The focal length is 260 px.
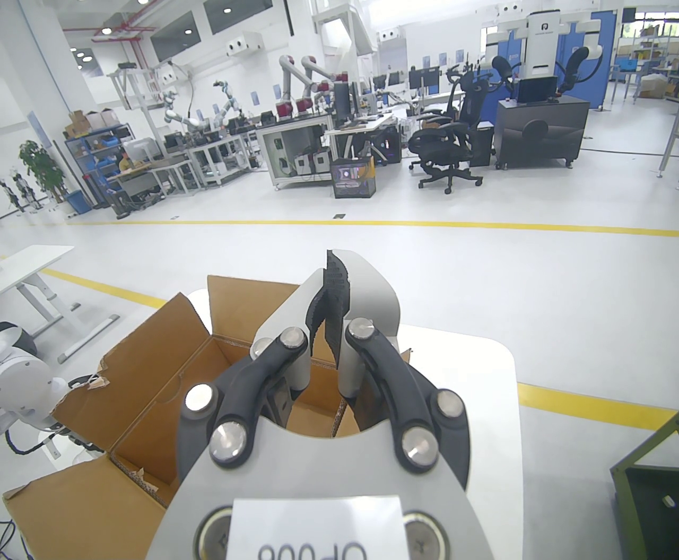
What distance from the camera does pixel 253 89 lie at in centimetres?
569.4

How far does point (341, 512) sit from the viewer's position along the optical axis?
0.049 m

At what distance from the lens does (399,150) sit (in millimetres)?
3682

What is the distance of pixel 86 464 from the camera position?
0.280 metres

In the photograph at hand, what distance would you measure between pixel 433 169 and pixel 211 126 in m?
4.163

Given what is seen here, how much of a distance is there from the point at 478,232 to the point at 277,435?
2236 millimetres

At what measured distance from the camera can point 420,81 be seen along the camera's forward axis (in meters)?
4.092

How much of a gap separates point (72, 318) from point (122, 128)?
4.992 metres

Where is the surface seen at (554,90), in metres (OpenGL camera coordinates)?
(2.337, 1.898, -2.435)

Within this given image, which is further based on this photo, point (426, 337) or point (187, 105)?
point (187, 105)

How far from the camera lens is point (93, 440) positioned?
12.73 inches

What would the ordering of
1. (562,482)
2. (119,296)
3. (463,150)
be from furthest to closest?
(463,150) > (119,296) > (562,482)

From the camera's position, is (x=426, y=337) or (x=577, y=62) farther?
(x=577, y=62)

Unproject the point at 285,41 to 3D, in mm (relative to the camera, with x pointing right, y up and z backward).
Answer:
(-1028, 4984, -5259)

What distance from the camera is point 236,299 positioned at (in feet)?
1.533

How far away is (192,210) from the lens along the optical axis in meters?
3.710

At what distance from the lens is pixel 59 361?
156.4 centimetres

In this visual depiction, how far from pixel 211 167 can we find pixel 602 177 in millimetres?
5422

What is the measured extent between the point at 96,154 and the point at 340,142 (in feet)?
16.177

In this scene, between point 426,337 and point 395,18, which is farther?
point 395,18

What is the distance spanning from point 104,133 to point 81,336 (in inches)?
197.35

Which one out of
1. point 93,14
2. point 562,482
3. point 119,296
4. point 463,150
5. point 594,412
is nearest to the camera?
point 562,482

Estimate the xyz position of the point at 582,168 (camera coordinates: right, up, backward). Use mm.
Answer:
(2683, 1086, -2509)
